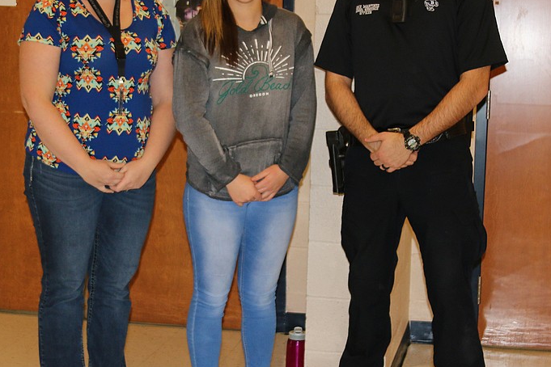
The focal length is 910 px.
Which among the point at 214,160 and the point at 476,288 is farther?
the point at 476,288

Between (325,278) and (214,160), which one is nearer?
(214,160)

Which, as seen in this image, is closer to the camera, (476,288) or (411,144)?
(411,144)

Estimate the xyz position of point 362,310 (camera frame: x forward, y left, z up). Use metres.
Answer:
(2.97, -0.28, -0.41)

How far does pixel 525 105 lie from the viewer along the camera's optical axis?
3981mm

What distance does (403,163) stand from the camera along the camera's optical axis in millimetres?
2743

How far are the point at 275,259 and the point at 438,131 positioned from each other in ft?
2.17

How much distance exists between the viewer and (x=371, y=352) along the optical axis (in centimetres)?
302

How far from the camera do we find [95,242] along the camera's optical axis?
2975mm

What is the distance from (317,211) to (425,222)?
0.57 meters

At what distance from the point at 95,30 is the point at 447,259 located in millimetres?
1288

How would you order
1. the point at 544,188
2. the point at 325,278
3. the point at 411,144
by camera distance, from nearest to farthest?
the point at 411,144 < the point at 325,278 < the point at 544,188

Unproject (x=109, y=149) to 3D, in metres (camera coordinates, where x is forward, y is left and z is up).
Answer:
(2.82, 0.51, 0.10)

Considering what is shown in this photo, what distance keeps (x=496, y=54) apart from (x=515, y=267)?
1.57m

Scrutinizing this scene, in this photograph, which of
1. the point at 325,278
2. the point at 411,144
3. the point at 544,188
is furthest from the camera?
the point at 544,188

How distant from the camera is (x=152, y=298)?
433 cm

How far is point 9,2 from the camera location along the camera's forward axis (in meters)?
4.30

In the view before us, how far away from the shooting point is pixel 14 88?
4.35 metres

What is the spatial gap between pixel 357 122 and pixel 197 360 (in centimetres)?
92

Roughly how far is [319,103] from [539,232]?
4.48 feet

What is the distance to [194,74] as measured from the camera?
279cm

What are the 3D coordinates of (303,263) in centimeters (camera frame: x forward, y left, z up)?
(423, -13, -37)

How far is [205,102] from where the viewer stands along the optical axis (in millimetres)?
2796
